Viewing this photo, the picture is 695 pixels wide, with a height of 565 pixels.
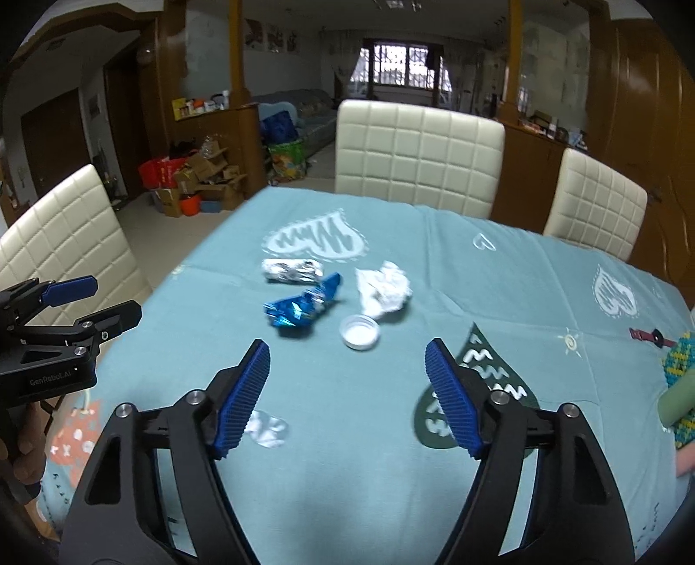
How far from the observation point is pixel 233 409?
0.072 meters

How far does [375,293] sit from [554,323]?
0.877 feet

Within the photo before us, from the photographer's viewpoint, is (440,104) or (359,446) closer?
(359,446)

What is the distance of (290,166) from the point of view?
2434 millimetres

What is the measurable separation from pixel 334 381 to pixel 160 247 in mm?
2125

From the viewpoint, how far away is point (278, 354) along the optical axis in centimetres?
27.2

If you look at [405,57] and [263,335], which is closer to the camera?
[263,335]

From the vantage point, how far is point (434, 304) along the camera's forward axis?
0.329 meters

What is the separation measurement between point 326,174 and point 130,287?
244.0 centimetres

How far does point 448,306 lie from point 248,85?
3834mm

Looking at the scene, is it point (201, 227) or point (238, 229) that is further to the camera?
point (201, 227)

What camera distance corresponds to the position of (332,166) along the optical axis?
287.1cm

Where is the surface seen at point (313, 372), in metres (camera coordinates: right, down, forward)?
(-0.034, 0.095, 0.258)

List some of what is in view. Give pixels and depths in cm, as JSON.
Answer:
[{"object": "dark green heart", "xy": [501, 373], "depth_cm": 24.9}]

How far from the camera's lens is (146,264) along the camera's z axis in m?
1.594

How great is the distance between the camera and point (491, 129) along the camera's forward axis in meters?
0.467

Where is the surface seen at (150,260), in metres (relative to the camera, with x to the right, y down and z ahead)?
(-1.482, -0.135, 1.618)

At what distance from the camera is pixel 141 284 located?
1.926 feet
